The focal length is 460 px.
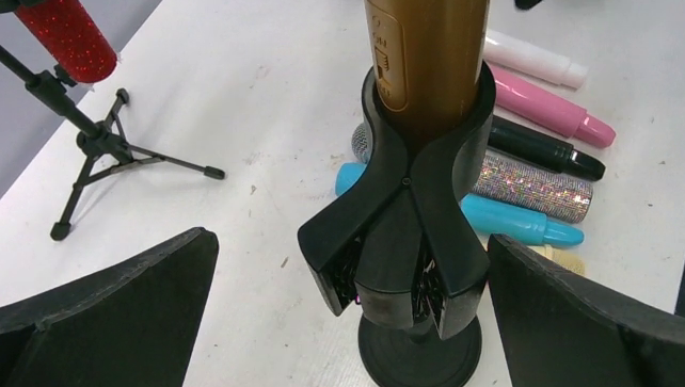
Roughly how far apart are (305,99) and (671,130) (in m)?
0.397

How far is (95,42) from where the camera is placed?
35.4 cm

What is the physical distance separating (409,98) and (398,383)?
0.325 m

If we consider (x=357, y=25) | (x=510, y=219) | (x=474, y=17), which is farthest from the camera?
(x=357, y=25)

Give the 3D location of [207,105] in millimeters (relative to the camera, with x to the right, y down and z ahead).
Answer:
(-163, -108, 568)

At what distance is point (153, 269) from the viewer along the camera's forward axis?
4.29 inches

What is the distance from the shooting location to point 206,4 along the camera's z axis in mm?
641

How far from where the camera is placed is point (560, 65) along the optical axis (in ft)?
1.573

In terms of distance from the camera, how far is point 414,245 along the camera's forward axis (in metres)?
0.125

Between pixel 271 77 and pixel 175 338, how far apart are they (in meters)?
0.486

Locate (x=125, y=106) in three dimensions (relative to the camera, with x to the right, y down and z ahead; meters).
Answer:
(-0.271, -0.110, 0.588)

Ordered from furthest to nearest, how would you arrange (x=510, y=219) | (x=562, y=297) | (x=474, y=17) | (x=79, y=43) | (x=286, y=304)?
(x=286, y=304) → (x=510, y=219) → (x=79, y=43) → (x=474, y=17) → (x=562, y=297)

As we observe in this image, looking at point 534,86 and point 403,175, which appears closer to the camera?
point 403,175

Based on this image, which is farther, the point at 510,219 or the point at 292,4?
the point at 292,4

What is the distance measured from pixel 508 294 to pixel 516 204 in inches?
13.00

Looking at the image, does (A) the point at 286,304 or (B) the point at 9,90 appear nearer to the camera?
(A) the point at 286,304

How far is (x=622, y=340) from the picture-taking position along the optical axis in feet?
0.223

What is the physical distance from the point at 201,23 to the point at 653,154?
569 millimetres

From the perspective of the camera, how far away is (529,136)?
446 mm

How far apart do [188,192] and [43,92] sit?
168 millimetres

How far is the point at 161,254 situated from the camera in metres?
0.118

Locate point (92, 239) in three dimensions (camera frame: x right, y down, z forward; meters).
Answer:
(-0.273, 0.050, 0.516)

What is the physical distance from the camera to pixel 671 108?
468mm
